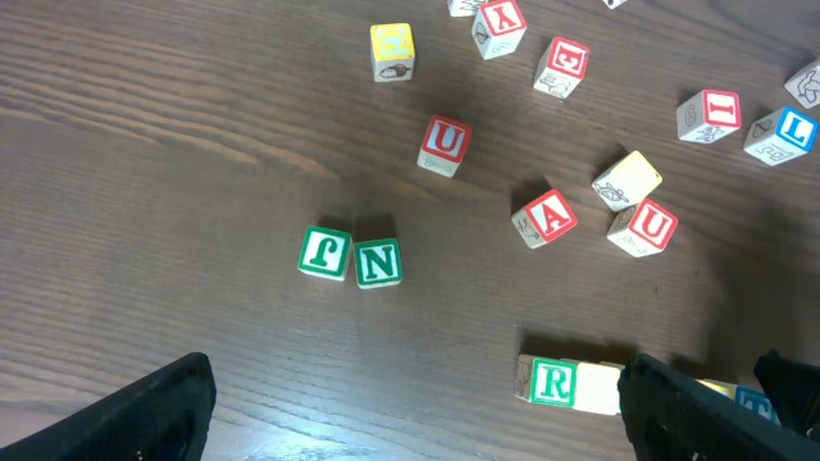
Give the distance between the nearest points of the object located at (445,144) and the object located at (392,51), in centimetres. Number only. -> 5
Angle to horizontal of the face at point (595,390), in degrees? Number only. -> 0
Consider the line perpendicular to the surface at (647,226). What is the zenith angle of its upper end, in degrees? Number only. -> 1
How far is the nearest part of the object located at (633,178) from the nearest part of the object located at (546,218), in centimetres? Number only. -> 4
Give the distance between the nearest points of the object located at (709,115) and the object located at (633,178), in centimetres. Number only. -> 6
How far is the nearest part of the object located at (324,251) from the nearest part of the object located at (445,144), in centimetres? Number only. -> 8
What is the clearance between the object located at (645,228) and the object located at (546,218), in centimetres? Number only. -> 4
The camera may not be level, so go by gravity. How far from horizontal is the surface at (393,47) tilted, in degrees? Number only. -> 5
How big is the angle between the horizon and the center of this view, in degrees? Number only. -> 77
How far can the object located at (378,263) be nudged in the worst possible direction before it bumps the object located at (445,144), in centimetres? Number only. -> 6
